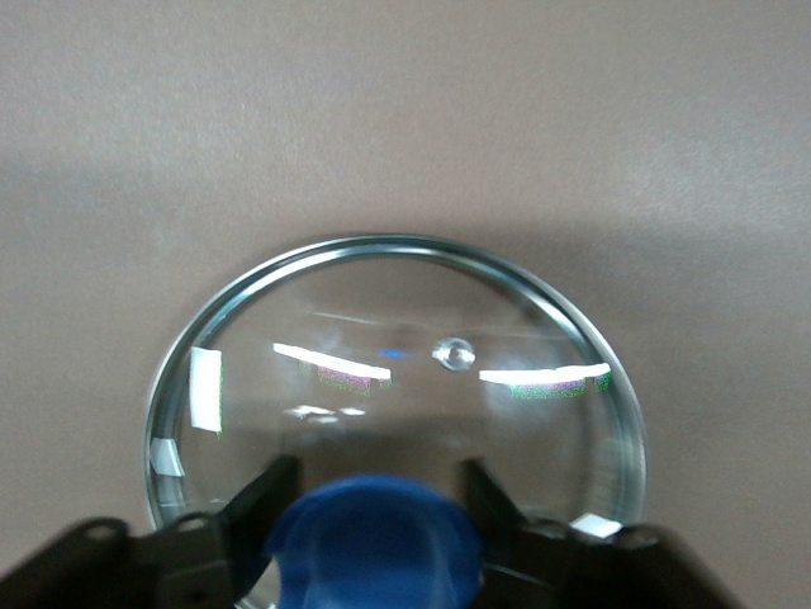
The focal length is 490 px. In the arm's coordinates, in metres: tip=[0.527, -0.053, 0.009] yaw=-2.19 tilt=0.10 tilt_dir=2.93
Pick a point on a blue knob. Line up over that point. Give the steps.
Blue knob: at (375, 539)
Spot straight below the gripper: (378, 495)
Gap right in the image ≈ 0.001 m
Gap up in the image ≈ 0.014 m (measured in the arm's xy plane; from this camera angle, the point appears below the landing spot)
Image right, in the arm's axes = (cos(yaw), sin(yaw)) = (cos(-2.19), sin(-2.19)) = (-0.580, -0.814)
Image up, in the arm's axes = (-sin(yaw), cos(yaw)) = (0.814, -0.580)
Move = gap right × image right + gap up × image up = 0.001 × (-0.580, -0.814) + 0.014 × (0.814, -0.580) = (0.011, -0.009) m
Target = tip + move = (0.527, -0.053) + (0.011, -0.009) = (0.538, -0.062) m
Distance to move = √(0.011² + (-0.009)²) = 0.014 m
Lined up before moving (within 0.02 m)? 0.014 < 0.02, so yes
